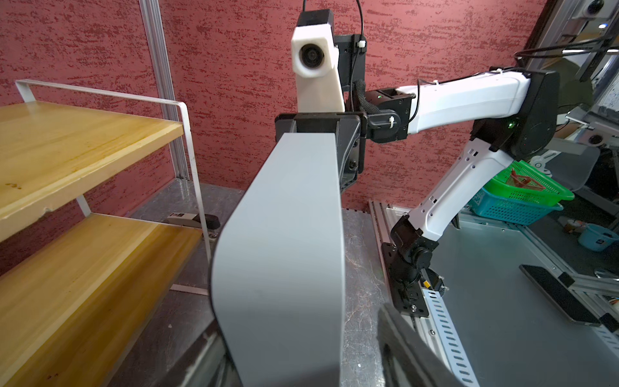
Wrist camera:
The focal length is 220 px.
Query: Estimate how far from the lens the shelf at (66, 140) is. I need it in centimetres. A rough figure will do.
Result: 21cm
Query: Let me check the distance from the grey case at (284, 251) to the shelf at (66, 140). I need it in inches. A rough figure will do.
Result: 11in
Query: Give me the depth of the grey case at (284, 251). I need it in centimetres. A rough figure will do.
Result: 7cm
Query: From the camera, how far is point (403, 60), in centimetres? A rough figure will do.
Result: 60cm
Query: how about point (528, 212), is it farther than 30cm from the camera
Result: yes
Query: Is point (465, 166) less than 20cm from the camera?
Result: no
